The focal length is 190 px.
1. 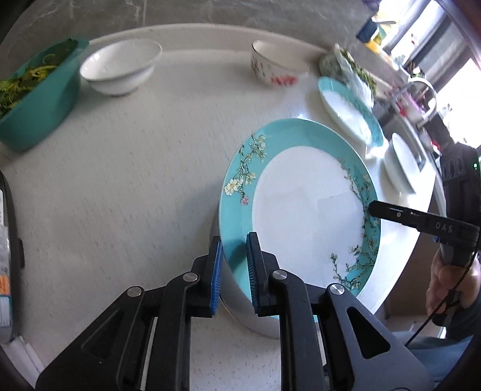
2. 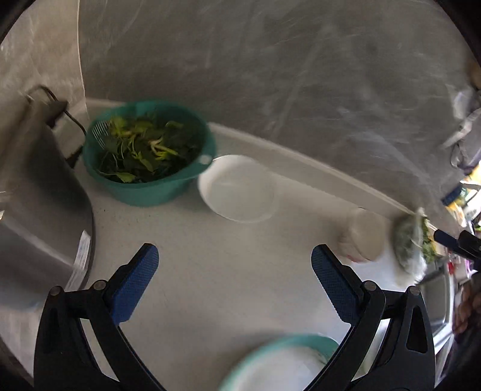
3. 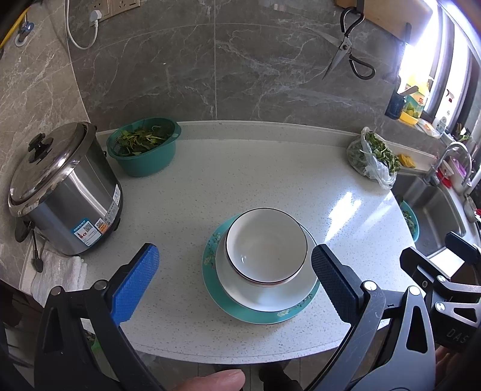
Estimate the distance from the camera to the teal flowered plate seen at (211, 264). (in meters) 0.276 meters.
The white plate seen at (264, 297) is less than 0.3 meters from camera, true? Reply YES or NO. YES.
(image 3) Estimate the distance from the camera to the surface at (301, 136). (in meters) 0.546 meters.
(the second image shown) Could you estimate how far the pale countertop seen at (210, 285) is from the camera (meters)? 0.249 meters.
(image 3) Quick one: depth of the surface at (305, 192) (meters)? 0.429 meters.
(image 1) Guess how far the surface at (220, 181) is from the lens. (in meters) 0.211 meters.
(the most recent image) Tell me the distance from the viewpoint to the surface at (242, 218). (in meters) 0.262 meters.
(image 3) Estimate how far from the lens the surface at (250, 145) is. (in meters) 0.542 meters.
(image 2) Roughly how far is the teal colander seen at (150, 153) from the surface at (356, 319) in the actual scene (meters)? 0.290 meters.
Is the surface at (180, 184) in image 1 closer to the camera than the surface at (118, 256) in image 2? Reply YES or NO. YES.
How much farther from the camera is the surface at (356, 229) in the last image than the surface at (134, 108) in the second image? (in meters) 0.068 meters.
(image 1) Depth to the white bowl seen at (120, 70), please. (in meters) 0.215 meters.
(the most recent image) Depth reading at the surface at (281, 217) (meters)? 0.268 meters.
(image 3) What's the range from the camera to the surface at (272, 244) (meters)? 0.259 meters.
